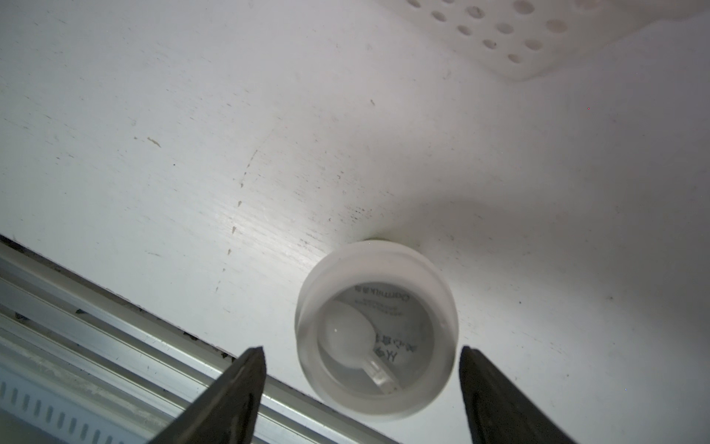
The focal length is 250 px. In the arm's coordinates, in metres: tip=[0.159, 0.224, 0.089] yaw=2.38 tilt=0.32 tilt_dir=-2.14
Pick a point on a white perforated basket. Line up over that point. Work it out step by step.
White perforated basket: pixel (543, 26)
Spot straight below the gripper: (361, 337)
Gap right in the image ≈ 0.069 m
Gap up in the image ≈ 0.120 m
Image right, in the arm's axes = (cos(yaw), sin(yaw)) = (cos(2.38), sin(2.38)) = (-0.724, 0.690)
Image up, in the arm's axes = (-sin(yaw), cos(yaw)) = (-0.690, -0.724)
Move = gap right · image right + gap up · image up = 0.069 · (-0.724, 0.690) + 0.120 · (-0.690, -0.724) = (-0.133, -0.039) m
Target = tip + move = (0.159, 0.224) + (-0.133, -0.039) = (0.026, 0.185) m
Distance to move = √((-0.133)² + (-0.039)²) = 0.139 m
Lined up before moving (within 0.02 m)? 0.139 ≥ 0.02, so no
